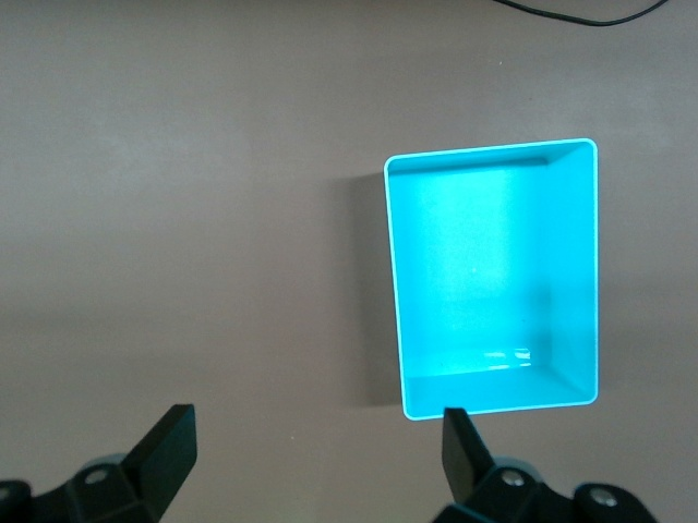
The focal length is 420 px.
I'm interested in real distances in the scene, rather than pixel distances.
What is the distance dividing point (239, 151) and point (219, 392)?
349 mm

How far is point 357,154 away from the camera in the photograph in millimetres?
573

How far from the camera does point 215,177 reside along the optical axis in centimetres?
57.7

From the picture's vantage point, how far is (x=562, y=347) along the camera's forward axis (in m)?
0.580

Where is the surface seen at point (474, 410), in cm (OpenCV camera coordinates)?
(15.2, 18.2, 52.0)

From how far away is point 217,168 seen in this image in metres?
0.575

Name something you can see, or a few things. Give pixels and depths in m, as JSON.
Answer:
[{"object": "bin", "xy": [491, 274], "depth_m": 0.596}]

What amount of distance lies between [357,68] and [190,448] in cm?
52.8

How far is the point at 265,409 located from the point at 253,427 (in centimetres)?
3.5

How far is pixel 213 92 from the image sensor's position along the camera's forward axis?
56.1cm

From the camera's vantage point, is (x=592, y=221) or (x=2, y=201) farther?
(x=2, y=201)

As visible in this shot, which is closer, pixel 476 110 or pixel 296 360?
pixel 476 110

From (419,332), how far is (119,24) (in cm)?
58.1

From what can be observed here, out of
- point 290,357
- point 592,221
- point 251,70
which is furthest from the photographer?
point 290,357

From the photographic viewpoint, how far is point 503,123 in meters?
0.568

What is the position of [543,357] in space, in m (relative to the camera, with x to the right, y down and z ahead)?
(0.280, 0.138, 0.613)

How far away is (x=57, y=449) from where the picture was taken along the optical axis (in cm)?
63.1

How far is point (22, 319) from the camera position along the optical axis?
60.4 centimetres
